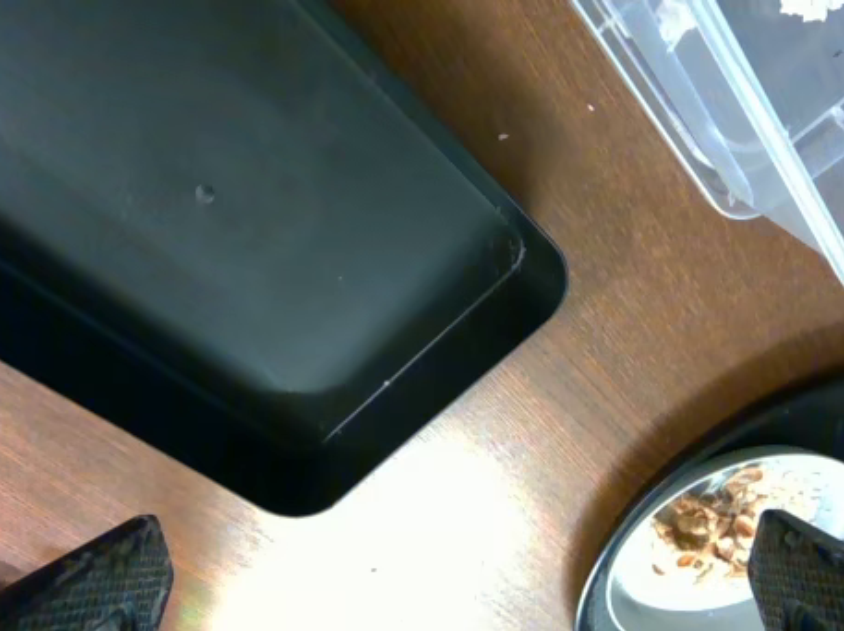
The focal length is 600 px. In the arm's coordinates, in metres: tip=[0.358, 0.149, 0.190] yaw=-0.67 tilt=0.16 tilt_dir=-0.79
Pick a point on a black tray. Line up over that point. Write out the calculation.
Black tray: pixel (191, 218)
Spot straight below the gripper: (398, 212)
Gap right in the image ≈ -0.089 m
Gap up in the image ≈ 0.001 m
Image right, in the arm's axes = (cos(yaw), sin(yaw)) = (cos(-0.67), sin(-0.67)) = (0.784, -0.621)
Image up, in the arm's axes = (-sin(yaw), cos(yaw)) = (0.621, 0.784)
Move = gap right * image right + gap up * image up = -0.089 * (0.784, -0.621) + 0.001 * (0.621, 0.784) = (-0.069, 0.056) m
Target = tip + move = (0.358, 0.149) + (-0.069, 0.056) = (0.289, 0.205) m
Length of the move = sqrt((-0.069)^2 + 0.056^2) = 0.089 m
Lined up before the move (within 0.02 m)? 0.089 >= 0.02, so no
